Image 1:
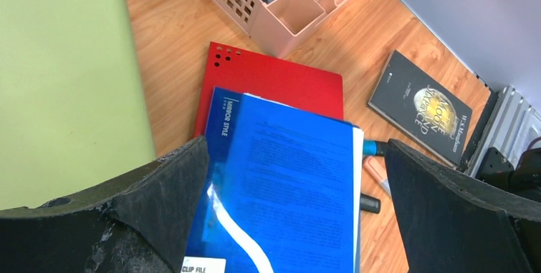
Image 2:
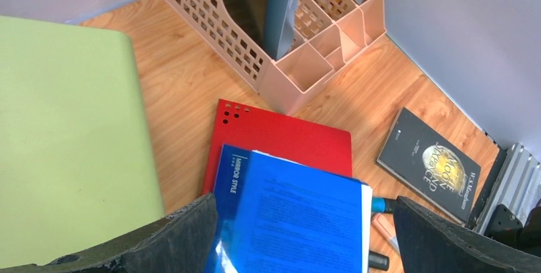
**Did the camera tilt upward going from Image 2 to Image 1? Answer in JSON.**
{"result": "no"}

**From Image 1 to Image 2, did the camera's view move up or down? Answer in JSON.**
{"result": "up"}

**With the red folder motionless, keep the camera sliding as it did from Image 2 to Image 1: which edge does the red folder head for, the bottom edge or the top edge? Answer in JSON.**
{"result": "the top edge"}

